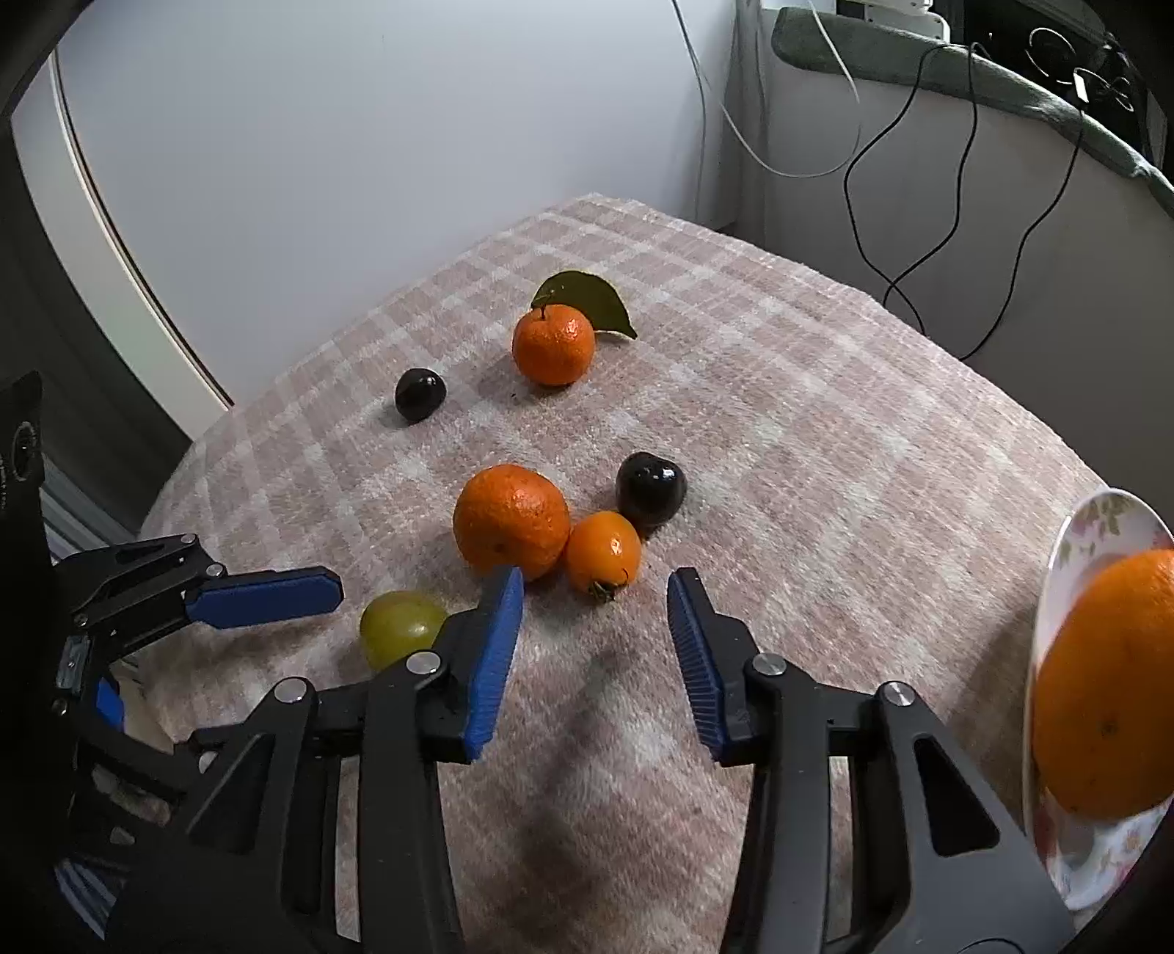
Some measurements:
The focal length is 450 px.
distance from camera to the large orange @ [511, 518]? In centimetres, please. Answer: 13.2 centimetres
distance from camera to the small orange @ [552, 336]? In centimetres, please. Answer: 18.5 centimetres
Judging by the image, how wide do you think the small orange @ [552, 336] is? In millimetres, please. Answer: 36 millimetres
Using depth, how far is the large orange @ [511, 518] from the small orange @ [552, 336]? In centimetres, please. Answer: 8.8 centimetres
